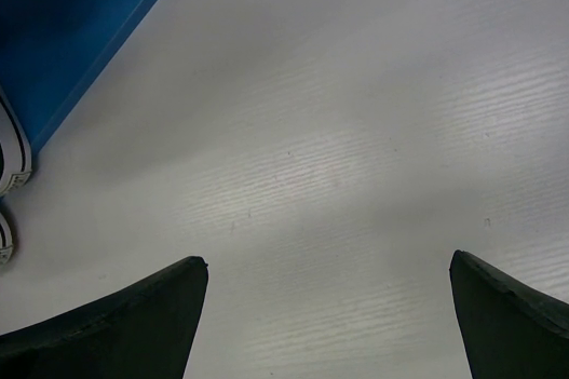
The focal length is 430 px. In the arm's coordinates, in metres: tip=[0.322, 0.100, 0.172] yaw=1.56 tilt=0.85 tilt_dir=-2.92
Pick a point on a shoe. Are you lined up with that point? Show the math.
Shoe: pixel (12, 147)
Spot straight below the gripper: (388, 227)
Offset right in the image ≈ -0.278 m
Offset up in the image ≈ 0.059 m
Image right, in the arm's axes = (cos(yaw), sin(yaw)) = (cos(1.56), sin(1.56)) = (0.011, 1.000)
Image up, in the arm's axes = (-sin(yaw), cos(yaw)) = (-1.000, 0.011)
Move = offset right × image right + offset up × image up = -0.278 × (0.011, 1.000) + 0.059 × (-1.000, 0.011) = (-0.062, -0.277) m
New position = tip + move = (0.322, 0.100) + (-0.062, -0.277) = (0.260, -0.177) m
Length of the move = √((-0.062)² + (-0.277)²) = 0.284 m
Lined up (within 0.02 m)? 0.284 ≥ 0.02, so no
